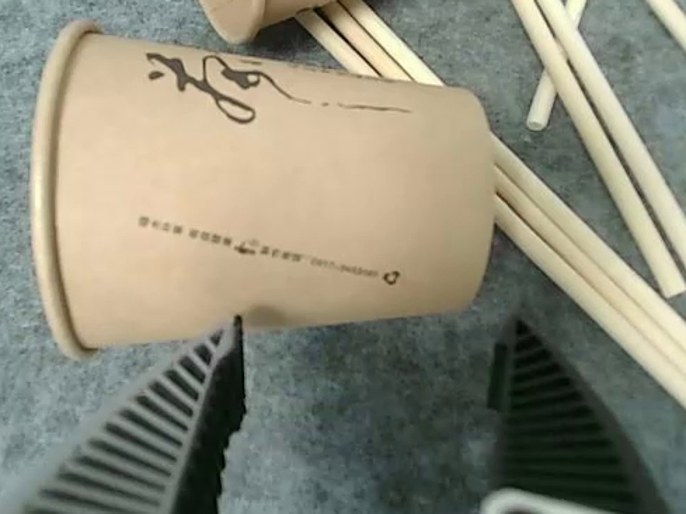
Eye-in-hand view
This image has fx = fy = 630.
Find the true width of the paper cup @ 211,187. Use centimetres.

5.6

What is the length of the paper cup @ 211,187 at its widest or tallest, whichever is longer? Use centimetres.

8.8

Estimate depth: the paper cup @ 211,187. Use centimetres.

11.8

